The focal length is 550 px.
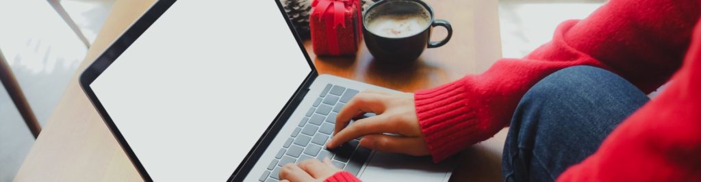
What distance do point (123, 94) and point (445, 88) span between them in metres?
0.35

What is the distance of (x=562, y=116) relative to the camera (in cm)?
50

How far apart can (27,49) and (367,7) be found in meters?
1.38

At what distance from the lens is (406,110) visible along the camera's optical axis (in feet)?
2.13

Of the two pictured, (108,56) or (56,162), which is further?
(56,162)

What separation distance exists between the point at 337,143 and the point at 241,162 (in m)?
0.11

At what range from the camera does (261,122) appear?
677 millimetres

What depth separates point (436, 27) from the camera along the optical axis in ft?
2.81

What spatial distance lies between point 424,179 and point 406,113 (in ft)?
0.26

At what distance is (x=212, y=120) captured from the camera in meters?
0.62

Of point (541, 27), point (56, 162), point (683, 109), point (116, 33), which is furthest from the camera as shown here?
point (541, 27)

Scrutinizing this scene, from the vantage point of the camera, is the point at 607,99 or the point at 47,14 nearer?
the point at 607,99

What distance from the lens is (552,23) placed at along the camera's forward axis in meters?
1.64

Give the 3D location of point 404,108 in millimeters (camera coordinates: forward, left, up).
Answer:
(653, -64, -21)

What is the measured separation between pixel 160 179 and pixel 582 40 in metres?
0.48

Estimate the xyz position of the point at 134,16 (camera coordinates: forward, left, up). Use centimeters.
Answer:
(92, 36, 12)

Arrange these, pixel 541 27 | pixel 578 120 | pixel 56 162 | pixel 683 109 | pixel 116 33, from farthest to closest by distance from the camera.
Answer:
pixel 541 27 > pixel 116 33 > pixel 56 162 > pixel 578 120 > pixel 683 109

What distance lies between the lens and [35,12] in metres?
1.80

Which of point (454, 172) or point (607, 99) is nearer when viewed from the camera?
point (607, 99)

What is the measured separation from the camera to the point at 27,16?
179 centimetres

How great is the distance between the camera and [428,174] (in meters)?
0.63

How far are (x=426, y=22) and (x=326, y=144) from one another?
236 mm

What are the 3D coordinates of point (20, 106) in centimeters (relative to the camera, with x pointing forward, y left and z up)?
(136, 81, -4)
